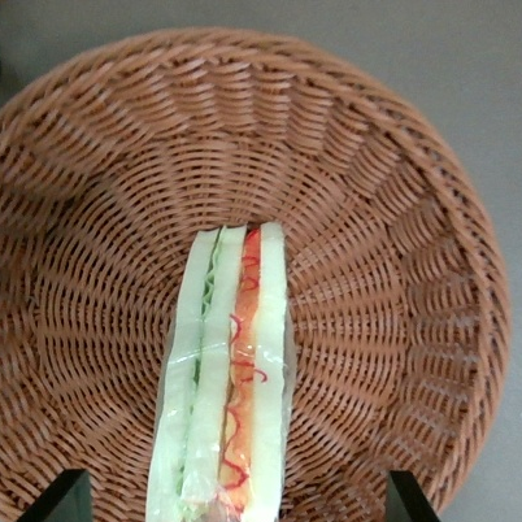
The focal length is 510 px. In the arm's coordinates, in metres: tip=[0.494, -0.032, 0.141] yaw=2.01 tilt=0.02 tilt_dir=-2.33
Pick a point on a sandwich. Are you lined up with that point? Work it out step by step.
Sandwich: pixel (223, 413)
Spot straight below the gripper: (248, 444)
Gap right in the picture ~ -0.010 m
Gap up in the picture ~ 0.010 m
Picture right, in the arm's axes = (cos(yaw), sin(yaw)) = (cos(2.01), sin(2.01)) = (-0.425, 0.905)
Picture up, in the arm's axes = (-sin(yaw), cos(yaw)) = (-0.905, -0.425)
Move = gap right * picture right + gap up * picture up = -0.010 * (-0.425, 0.905) + 0.010 * (-0.905, -0.425) = (-0.005, -0.013) m
New position = tip + move = (0.494, -0.032) + (-0.005, -0.013) = (0.489, -0.045) m
Distance to move = sqrt((-0.005)**2 + (-0.013)**2) = 0.014 m
Lined up (within 0.02 m)? 0.014 < 0.02, so yes
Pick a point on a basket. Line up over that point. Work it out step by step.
Basket: pixel (16, 260)
Spot straight below the gripper: (248, 444)
Gap right in the picture ~ -0.131 m
Gap up in the picture ~ 0.070 m
Picture right, in the arm's axes = (cos(yaw), sin(yaw)) = (cos(2.01), sin(2.01)) = (-0.425, 0.905)
Picture up, in the arm's axes = (-sin(yaw), cos(yaw)) = (-0.905, -0.425)
Move = gap right * picture right + gap up * picture up = -0.131 * (-0.425, 0.905) + 0.070 * (-0.905, -0.425) = (-0.008, -0.148) m
New position = tip + move = (0.494, -0.032) + (-0.008, -0.148) = (0.486, -0.180) m
Distance to move = sqrt((-0.008)**2 + (-0.148)**2) = 0.148 m
Lined up to begin with (within 0.02 m)? 0.148 >= 0.02, so no
